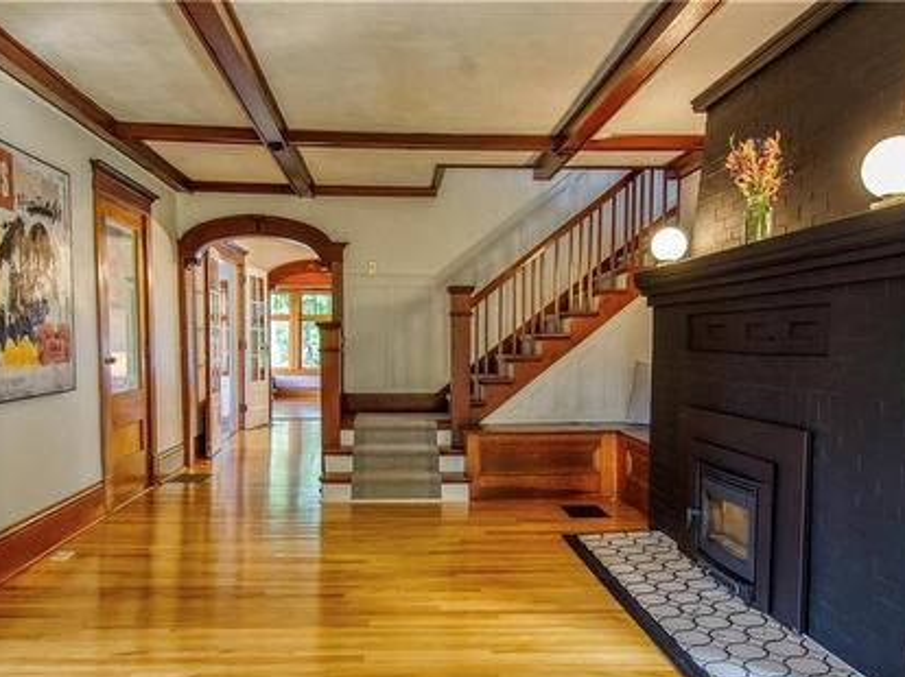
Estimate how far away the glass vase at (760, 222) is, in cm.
308.0
